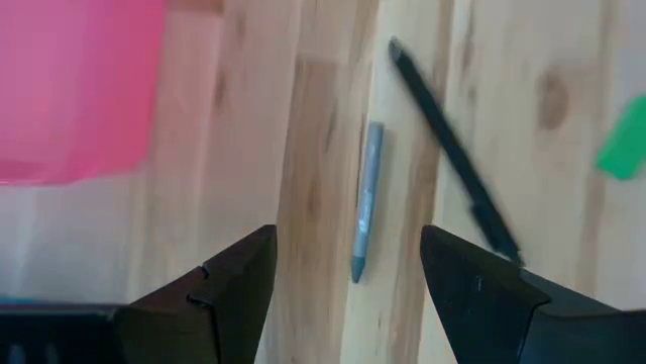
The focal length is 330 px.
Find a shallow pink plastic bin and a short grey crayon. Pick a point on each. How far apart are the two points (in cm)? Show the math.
Shallow pink plastic bin: at (76, 86), depth ≈ 18.3 cm
Short grey crayon: at (367, 198), depth ≈ 18.4 cm
Gap across the image ≈ 17.7 cm
Depth gap = 18.4 - 18.3 = 0.1 cm
Distance = √(gap across the image² + depth gap²) = √(17.7² + 0.1²) = 17.7 cm
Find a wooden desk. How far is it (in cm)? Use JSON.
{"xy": [252, 152], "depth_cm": 18.5}
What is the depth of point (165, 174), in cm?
18.3
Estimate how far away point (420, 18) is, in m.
0.19
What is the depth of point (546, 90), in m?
0.19
